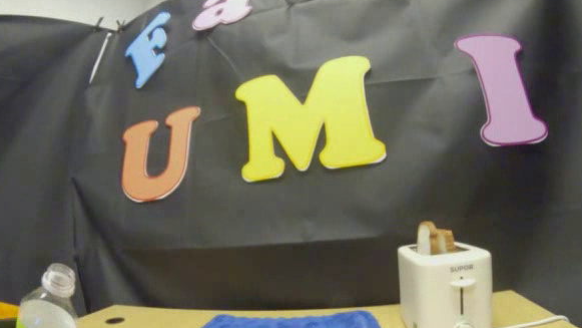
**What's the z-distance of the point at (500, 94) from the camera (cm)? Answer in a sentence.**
By my estimate, the point at (500, 94) is 58 centimeters from the camera.

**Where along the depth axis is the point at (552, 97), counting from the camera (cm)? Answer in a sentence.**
The picture puts the point at (552, 97) at a depth of 52 centimeters.

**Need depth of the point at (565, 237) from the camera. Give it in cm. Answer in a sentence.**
The point at (565, 237) appears at a camera distance of 49 centimeters.

